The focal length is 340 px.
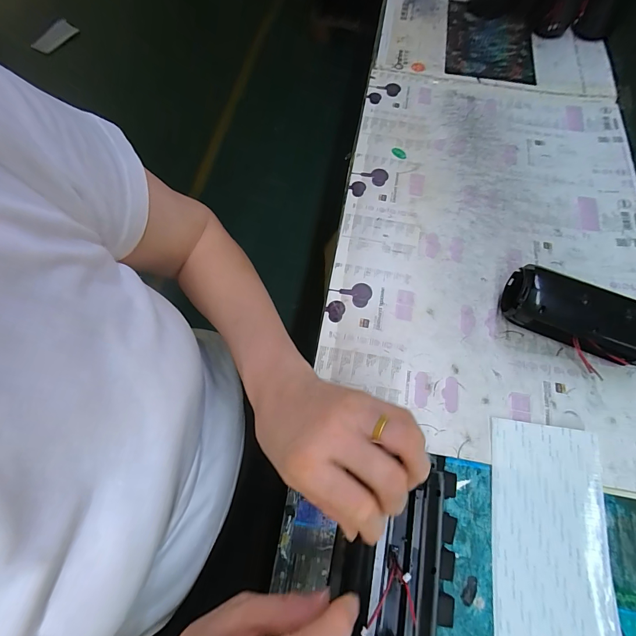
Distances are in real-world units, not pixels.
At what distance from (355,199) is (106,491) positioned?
15.22 inches

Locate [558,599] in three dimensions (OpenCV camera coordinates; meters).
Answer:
(0.202, 0.235, 0.283)

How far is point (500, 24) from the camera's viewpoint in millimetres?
594

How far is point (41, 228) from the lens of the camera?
0.634 feet

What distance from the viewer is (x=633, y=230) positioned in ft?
1.368

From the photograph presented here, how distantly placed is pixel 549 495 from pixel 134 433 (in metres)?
0.351

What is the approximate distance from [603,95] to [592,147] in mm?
113

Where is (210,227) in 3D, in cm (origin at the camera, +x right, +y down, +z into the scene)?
(-11.0, -9.3, 35.5)

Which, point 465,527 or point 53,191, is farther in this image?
point 465,527

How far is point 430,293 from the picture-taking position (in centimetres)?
39.1

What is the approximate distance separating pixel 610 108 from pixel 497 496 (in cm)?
58.6

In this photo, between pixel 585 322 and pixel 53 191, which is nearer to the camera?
pixel 53 191

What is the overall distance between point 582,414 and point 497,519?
0.142m

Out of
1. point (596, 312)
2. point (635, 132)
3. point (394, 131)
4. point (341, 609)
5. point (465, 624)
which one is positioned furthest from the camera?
point (635, 132)

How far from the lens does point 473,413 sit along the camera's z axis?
339mm

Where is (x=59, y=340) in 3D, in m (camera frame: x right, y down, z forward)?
(-0.142, 0.012, 0.193)

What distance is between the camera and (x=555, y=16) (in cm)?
54.3

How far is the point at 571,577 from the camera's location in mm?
286

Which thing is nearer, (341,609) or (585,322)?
(341,609)

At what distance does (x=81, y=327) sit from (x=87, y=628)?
0.178 metres

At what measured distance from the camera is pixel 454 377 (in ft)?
1.162

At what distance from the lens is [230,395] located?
0.391 meters

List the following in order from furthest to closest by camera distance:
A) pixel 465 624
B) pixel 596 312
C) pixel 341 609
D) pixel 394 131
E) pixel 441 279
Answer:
pixel 394 131
pixel 441 279
pixel 596 312
pixel 465 624
pixel 341 609
